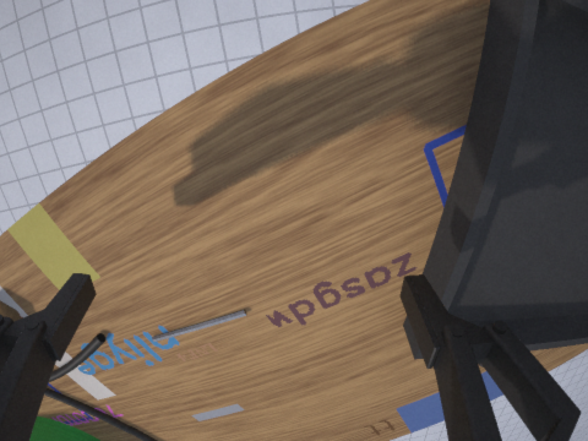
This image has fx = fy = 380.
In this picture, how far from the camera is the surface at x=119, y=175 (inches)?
5.6 in
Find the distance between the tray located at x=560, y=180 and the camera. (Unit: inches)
5.8 in
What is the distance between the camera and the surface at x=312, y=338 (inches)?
7.5 in
